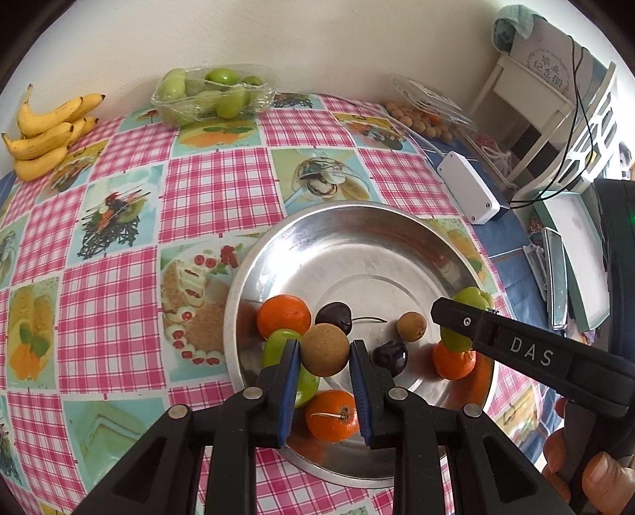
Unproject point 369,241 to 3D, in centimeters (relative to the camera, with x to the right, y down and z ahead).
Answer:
(5.1, -1.7, 24.2)

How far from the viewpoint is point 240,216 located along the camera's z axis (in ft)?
0.765

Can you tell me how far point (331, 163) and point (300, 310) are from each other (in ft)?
0.694

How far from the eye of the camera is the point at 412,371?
7.44 inches

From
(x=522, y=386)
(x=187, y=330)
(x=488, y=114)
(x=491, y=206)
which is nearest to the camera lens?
(x=187, y=330)

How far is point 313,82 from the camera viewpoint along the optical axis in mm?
403

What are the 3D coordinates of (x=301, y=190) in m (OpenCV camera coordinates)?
(-0.018, -0.075, 0.268)

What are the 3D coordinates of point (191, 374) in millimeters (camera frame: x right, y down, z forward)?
(-94, 85, 152)

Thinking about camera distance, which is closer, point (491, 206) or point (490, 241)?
point (491, 206)

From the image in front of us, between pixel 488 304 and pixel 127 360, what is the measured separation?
27.5 centimetres

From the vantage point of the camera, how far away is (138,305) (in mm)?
168

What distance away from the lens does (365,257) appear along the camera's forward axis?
23.6 centimetres

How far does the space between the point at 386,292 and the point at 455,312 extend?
8.9 centimetres

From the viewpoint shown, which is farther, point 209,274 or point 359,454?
point 209,274

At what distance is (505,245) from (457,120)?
25.5cm

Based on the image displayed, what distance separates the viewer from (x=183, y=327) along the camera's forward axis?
170mm

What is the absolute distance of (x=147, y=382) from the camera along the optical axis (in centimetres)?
13.9

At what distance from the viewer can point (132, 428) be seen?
0.378 ft

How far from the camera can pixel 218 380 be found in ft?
0.510

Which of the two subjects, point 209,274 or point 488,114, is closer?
point 209,274

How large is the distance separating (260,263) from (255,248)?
0.012 metres

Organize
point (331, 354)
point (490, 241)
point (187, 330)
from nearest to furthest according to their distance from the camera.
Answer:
point (331, 354) → point (187, 330) → point (490, 241)

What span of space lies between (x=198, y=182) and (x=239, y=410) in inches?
9.71
